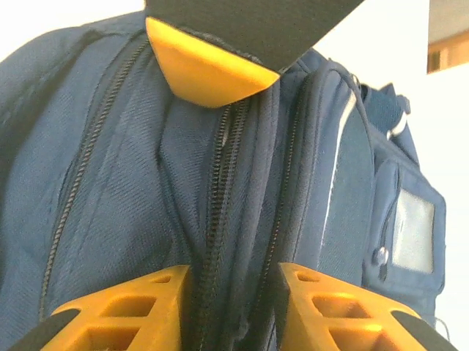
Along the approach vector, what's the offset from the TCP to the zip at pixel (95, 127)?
0.023 m
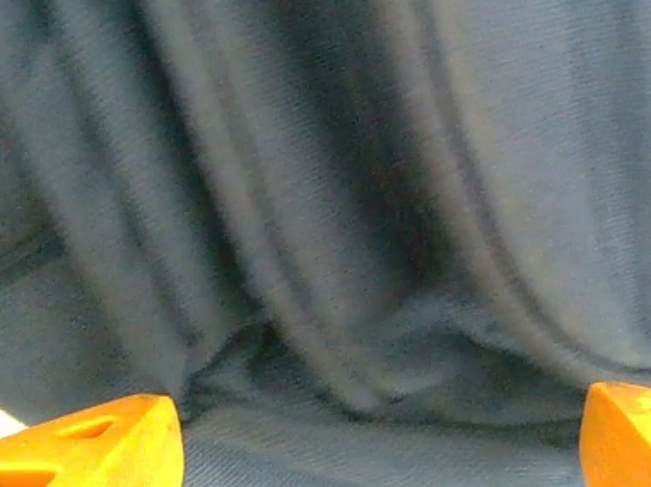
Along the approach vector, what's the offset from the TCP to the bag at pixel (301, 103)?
0.022 m
